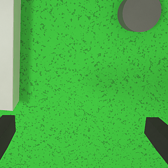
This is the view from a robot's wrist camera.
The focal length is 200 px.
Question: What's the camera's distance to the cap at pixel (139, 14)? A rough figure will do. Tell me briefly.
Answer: Looks like 26 centimeters.

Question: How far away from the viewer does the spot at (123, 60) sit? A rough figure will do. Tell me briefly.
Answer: 30 centimeters, roughly.

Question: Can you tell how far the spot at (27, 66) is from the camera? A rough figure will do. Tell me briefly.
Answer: About 29 centimeters from the camera.

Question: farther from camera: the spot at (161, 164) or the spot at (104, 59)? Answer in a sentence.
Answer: I'd go with the spot at (161, 164).

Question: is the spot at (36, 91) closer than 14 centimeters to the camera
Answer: No

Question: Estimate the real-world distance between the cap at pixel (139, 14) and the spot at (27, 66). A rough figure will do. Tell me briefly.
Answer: Somewhere around 17 centimeters.

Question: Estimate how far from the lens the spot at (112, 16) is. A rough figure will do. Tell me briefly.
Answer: 28 centimeters from the camera.

